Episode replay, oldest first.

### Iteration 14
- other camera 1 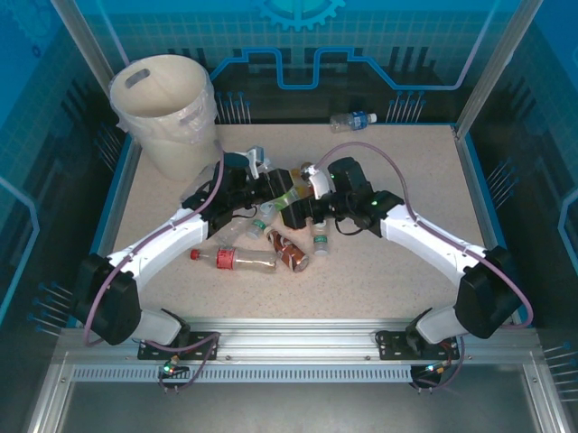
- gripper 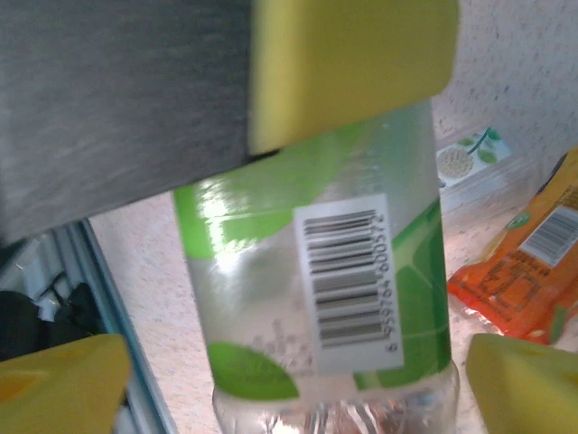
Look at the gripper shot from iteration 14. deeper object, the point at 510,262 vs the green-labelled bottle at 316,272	point at 510,262
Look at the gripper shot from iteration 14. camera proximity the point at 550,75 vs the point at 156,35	point at 156,35

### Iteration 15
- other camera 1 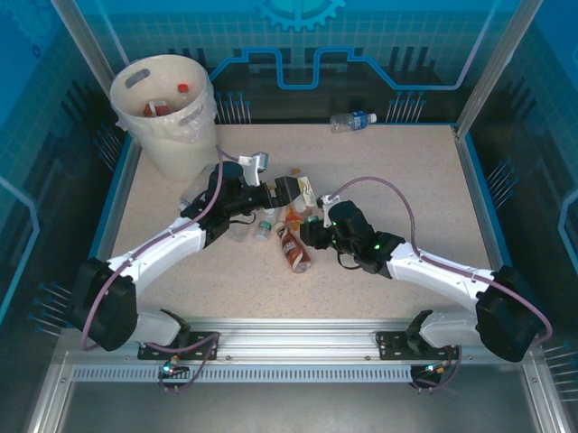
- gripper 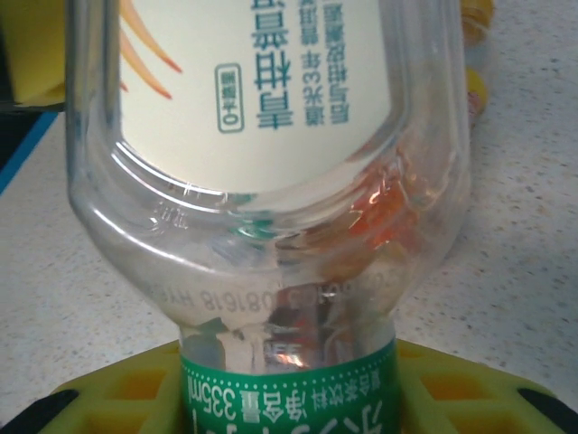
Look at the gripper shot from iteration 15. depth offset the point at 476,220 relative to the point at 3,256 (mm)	-207
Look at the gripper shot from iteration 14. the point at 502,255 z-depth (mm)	202
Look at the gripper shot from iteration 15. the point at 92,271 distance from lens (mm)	355
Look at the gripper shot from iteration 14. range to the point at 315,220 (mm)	67
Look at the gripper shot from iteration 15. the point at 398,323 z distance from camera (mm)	221
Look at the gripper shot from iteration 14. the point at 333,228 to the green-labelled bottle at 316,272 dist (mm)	9
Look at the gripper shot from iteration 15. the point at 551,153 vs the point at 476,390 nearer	point at 476,390
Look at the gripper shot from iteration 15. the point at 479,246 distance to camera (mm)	220
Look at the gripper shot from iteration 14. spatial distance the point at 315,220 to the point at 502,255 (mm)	180
